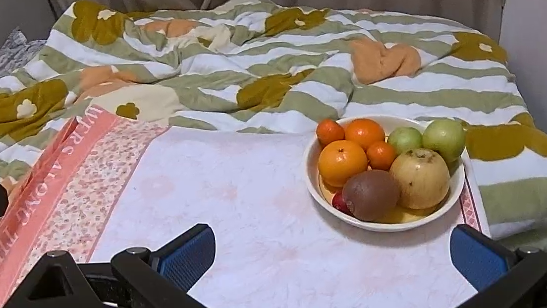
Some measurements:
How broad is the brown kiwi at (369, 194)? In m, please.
0.057 m
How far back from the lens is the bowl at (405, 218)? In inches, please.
16.5 in
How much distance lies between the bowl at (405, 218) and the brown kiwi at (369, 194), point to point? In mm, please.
68 mm
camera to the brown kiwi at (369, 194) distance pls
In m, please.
0.382 m
